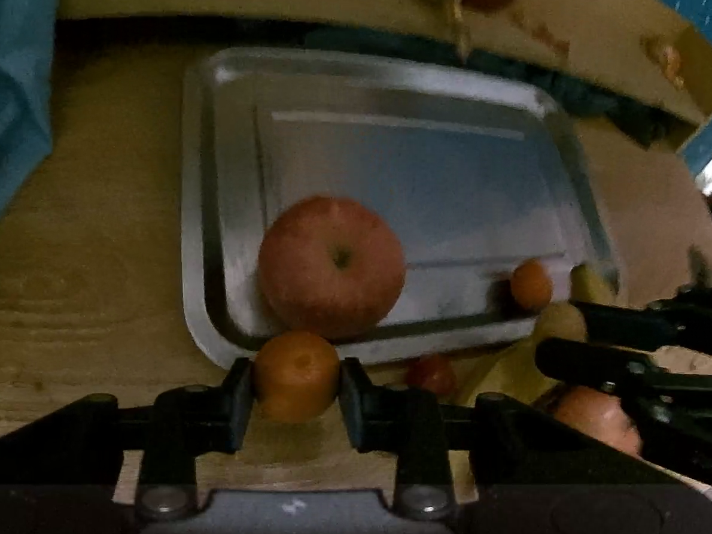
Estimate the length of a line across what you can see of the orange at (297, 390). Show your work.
True size ≈ 3.2 cm
Edges: (297, 330), (297, 424)
Apparent size = 424 − 330 = 94 px
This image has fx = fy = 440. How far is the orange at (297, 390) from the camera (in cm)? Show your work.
Distance from the camera = focal length × true size / apparent size = 440 × 3.2 / 94 = 15.0 cm
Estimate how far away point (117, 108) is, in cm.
25.9
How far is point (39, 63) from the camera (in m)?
0.21
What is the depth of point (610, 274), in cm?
26.3
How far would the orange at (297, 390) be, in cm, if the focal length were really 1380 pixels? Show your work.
Distance from the camera = focal length × true size / apparent size = 1380 × 3.2 / 94 = 47.0 cm
